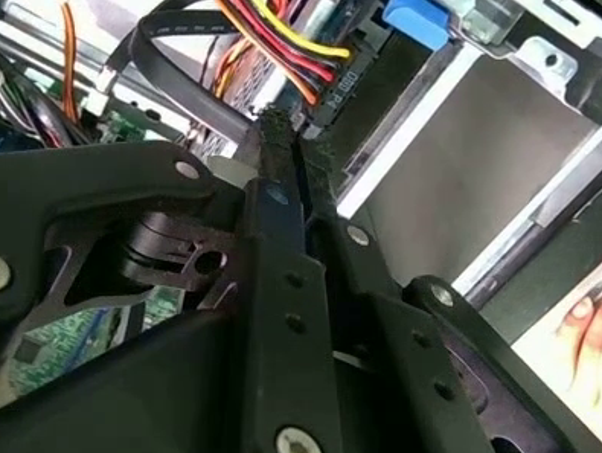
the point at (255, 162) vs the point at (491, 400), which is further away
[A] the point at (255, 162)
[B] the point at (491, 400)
[A]
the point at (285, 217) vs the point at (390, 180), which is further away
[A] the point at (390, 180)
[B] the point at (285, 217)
[A]
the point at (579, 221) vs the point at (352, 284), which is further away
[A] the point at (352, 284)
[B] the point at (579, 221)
[B]
